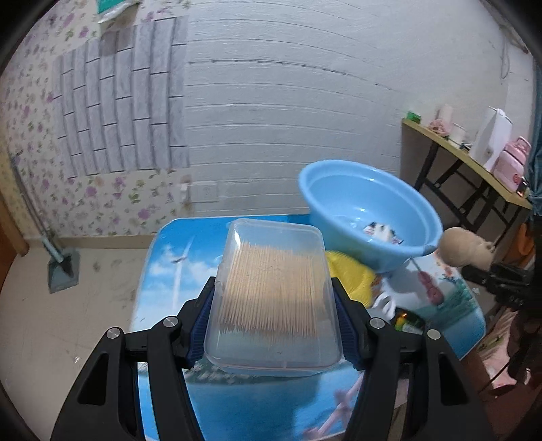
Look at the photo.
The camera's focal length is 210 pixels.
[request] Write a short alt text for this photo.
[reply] A gripper holds a clear container of thin wooden sticks above a blue-covered table with a blue bowl on it.
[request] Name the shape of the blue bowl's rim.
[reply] Round
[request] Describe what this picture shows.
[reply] Black gripper fingers hold a clear container of wooden sticks in front of a blue-covered table with a blue bowl and other items, in a room with a white brick-patterned wall and floral wallpaper.
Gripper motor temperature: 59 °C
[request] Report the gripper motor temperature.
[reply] The gripper motor temperature is 59 °C.
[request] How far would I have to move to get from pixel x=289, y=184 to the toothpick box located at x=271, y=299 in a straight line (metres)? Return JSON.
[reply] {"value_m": 0.798}
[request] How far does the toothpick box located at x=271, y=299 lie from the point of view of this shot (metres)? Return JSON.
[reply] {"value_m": 0.097}
